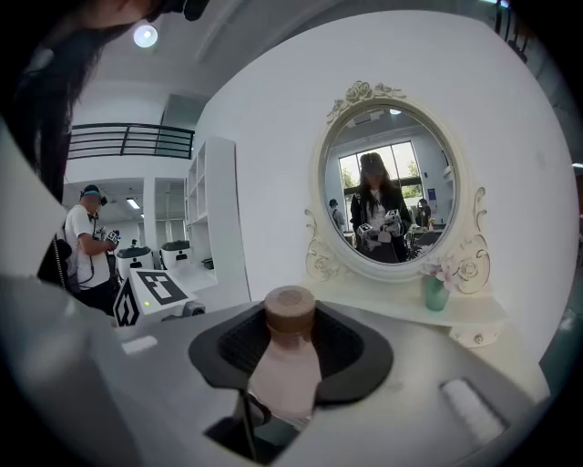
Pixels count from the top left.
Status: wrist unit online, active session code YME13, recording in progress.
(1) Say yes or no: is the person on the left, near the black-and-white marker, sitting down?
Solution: No, they're standing.
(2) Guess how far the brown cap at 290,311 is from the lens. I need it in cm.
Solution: 8.5 cm
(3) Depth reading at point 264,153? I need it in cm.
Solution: 73.7 cm
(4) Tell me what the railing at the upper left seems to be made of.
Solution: Dark-painted metal
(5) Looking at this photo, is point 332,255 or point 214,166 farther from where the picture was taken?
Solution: point 214,166
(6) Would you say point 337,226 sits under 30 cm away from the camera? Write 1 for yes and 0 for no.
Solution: 0
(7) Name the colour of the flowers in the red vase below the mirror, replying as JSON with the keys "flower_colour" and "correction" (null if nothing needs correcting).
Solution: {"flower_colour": "pale pink", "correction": "The vase is green, not red."}
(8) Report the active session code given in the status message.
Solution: YME13
